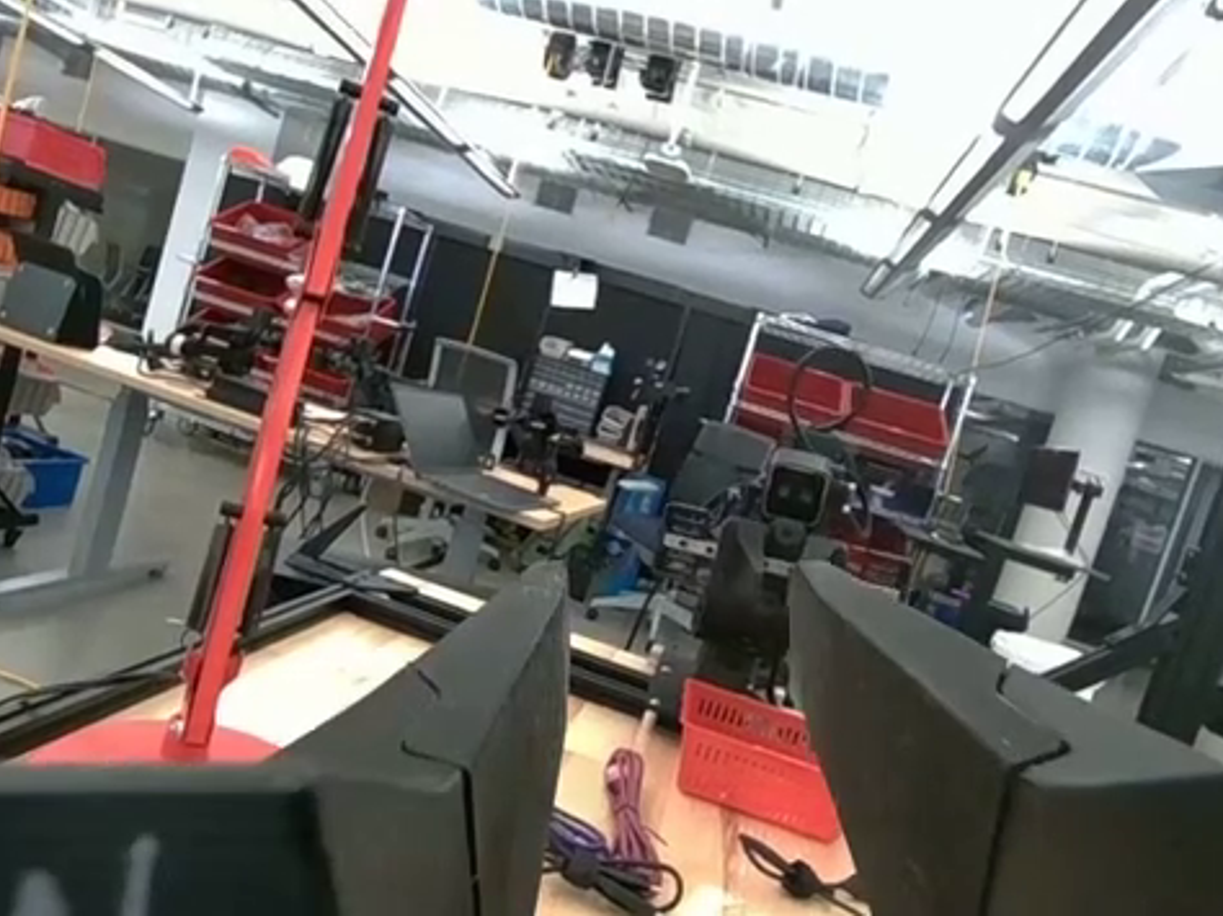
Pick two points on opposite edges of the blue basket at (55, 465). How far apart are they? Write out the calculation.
True span ≈ 27.9 cm
Opposite edges: (45, 437), (45, 509)
Span in pixels = 509 - 437 = 72 px
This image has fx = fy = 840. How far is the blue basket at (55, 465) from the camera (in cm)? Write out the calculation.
Distance = focal length · true span / span in pixels = 840 · 27.9 / 72 = 325.5 cm
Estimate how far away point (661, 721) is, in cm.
76.5
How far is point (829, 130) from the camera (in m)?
4.480
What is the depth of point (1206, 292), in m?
4.579
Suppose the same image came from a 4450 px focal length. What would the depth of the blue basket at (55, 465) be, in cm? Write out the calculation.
Distance = focal length · true span / span in pixels = 4450 · 27.9 / 72 = 1724.4 cm
